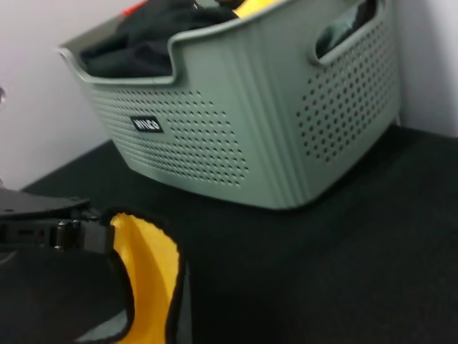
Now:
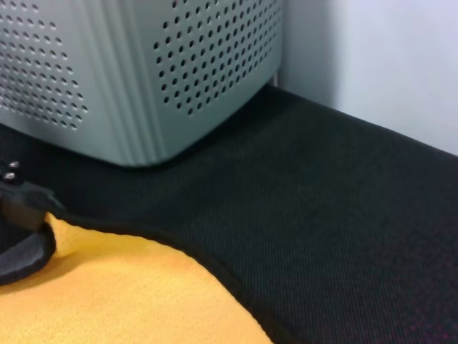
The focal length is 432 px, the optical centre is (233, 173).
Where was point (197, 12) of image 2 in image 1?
[326, 83]
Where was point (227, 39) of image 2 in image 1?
[352, 97]
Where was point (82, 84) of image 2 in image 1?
[245, 151]
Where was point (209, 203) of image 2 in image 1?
[355, 233]
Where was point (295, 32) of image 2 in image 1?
[410, 76]
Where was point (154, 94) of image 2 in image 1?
[298, 150]
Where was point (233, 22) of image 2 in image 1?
[356, 82]
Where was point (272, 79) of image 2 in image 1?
[395, 119]
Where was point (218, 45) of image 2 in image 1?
[345, 103]
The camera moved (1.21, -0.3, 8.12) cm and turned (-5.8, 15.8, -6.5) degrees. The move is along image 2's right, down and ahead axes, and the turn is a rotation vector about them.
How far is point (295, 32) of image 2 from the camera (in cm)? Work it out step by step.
Same point in image 1: (410, 76)
Lens distortion: small
With the camera's turn undone = (410, 76) rotated by (5.8, -15.8, 6.5) degrees = (296, 51)
Parallax in y = 51 - 32 = 19 px
Pixels from centre = 51 - 173 = -122 px
Depth = (focal length * move down - pixels from centre * move ahead) / parallax = (432 * (-0.3) - (-122) * 8.12) / 19 = (-129.6 - (-990.64)) / 19 = 861.04 / 19 = 45.3 cm
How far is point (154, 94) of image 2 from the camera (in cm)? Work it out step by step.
Same point in image 1: (298, 150)
Lens distortion: small
With the camera's turn undone = (298, 150) rotated by (5.8, -15.8, 6.5) degrees = (183, 107)
Parallax in x = 183 - 154 = 29 px
Pixels from centre = 183 - 233 = -50 px
Depth = (focal length * move right - pixels from centre * move ahead) / parallax = (432 * 1.21 - (-50) * 8.12) / 29 = (522.72 - (-406)) / 29 = 928.72 / 29 = 32.0 cm
